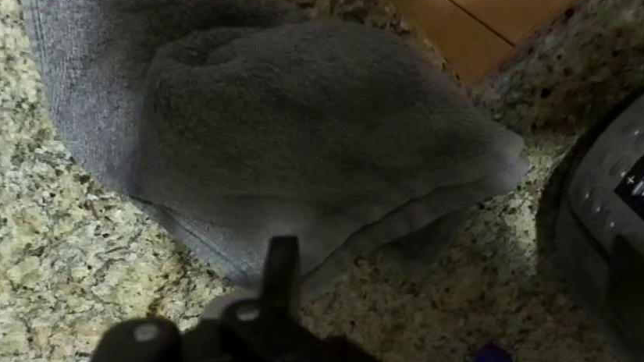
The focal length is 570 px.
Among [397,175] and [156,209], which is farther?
[156,209]

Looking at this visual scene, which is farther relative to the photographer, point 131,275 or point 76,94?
point 131,275

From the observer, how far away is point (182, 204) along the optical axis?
382 mm

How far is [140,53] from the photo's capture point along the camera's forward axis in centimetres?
37.4

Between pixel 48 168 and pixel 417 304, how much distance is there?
31.4cm

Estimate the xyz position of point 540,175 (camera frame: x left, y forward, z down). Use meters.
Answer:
(-0.173, 0.446, -0.005)

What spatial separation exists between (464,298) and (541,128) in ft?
0.544

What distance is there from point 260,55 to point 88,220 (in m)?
0.217

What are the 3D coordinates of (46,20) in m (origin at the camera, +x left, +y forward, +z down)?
(0.162, 0.350, -0.094)

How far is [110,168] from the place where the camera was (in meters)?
0.363

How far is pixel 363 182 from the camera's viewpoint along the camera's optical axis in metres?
0.391

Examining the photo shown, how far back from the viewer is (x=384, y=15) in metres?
0.388

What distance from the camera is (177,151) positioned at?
34.0cm

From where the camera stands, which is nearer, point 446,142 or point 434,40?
point 446,142

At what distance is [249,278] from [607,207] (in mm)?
269

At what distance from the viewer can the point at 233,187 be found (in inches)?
14.49

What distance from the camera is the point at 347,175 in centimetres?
37.8

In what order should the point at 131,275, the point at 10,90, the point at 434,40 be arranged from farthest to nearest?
1. the point at 434,40
2. the point at 131,275
3. the point at 10,90

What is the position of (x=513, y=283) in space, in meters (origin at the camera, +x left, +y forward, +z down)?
(-0.169, 0.493, 0.091)

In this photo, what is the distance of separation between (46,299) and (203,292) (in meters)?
0.126

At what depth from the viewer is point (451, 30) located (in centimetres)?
66.2

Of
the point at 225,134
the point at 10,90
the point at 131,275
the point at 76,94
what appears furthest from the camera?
the point at 131,275

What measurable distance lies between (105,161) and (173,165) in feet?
0.162
